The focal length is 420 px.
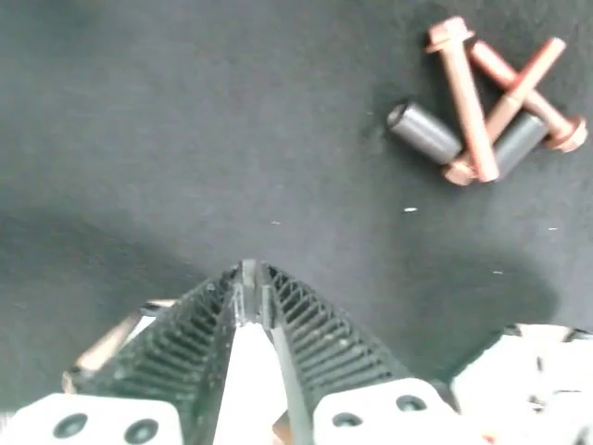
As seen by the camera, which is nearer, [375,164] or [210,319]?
[210,319]

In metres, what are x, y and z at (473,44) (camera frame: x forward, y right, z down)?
(0.187, 0.082, -0.075)

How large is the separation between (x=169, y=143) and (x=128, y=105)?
0.024 meters

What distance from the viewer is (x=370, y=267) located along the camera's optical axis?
0.233m

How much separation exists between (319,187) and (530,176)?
10.6 cm

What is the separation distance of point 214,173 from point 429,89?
4.31 inches

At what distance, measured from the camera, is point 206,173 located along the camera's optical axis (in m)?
0.209

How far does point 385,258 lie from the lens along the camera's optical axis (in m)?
0.231

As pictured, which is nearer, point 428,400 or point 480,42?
point 428,400

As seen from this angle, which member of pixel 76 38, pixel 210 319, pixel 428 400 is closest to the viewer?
pixel 428 400

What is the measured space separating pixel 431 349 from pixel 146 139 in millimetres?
202

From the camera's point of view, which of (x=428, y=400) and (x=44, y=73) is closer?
(x=428, y=400)

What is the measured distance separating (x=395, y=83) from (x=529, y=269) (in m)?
0.130

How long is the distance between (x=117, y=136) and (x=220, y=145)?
49mm

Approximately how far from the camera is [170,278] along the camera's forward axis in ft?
0.770

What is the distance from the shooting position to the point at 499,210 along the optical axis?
22.0cm

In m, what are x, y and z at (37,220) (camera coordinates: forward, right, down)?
(0.219, -0.129, 0.003)

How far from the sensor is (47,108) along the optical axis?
196mm

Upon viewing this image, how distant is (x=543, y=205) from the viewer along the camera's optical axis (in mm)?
219

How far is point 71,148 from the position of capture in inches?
8.02

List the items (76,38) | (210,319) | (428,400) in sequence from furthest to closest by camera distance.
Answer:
(76,38) > (210,319) > (428,400)

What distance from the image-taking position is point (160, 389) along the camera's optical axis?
8.3 centimetres

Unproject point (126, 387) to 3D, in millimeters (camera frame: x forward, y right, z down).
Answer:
(82, -31, 33)
